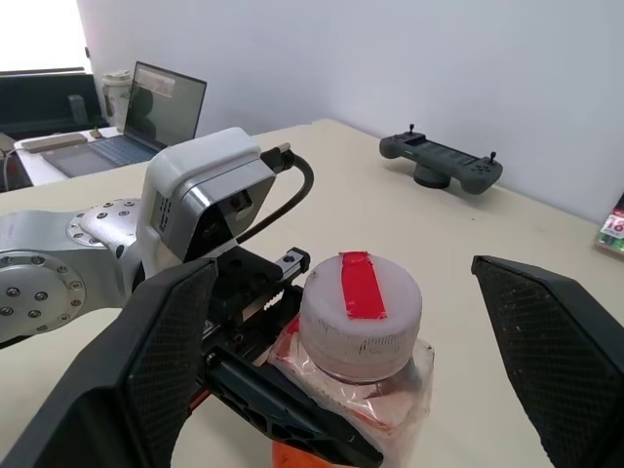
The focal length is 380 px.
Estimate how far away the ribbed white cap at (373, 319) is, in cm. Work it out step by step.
Real size ≈ 3.8 cm
Edge pixels: (301, 311), (420, 325)
Apparent size = √((420 − 301)² + (325 − 311)²) = 120 px
Distance = focal length × real size / apparent size = 380 × 3.8 / 120 = 12.0 cm
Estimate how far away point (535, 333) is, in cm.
7.7
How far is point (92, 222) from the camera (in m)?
0.22
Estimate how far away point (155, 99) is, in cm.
106.8
